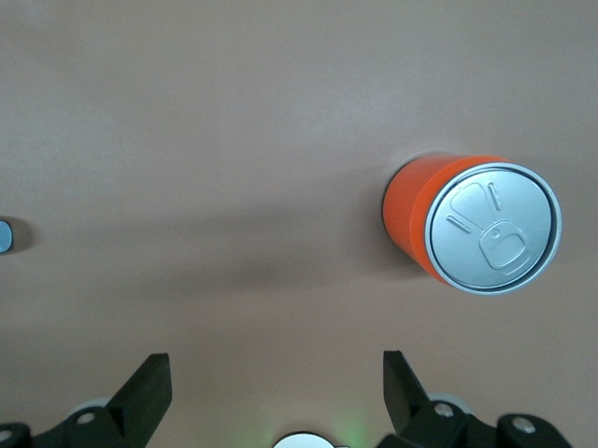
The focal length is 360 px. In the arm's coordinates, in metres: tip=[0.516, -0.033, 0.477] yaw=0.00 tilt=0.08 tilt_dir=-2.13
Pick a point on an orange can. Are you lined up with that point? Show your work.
Orange can: at (476, 218)
Where the gripper would land: (303, 210)
Gap right in the image ≈ 0.213 m
Gap up in the image ≈ 0.016 m (as if seen from straight overhead; perspective puts the point's pixel below the landing spot)
Image right, in the arm's axes = (cos(yaw), sin(yaw)) = (cos(0.00), sin(0.00)) = (1.000, 0.000)
Image up, in the arm's axes = (-sin(yaw), cos(yaw)) = (0.000, 1.000)
Move = gap right × image right + gap up × image up = 0.213 × (1.000, 0.000) + 0.016 × (0.000, 1.000) = (0.213, 0.016) m
Goal = tip + move = (0.516, -0.033) + (0.213, 0.016) = (0.729, -0.017) m
Distance to move = √(0.213² + 0.016²) = 0.214 m
Lined up (within 0.02 m)? 0.214 ≥ 0.02, so no
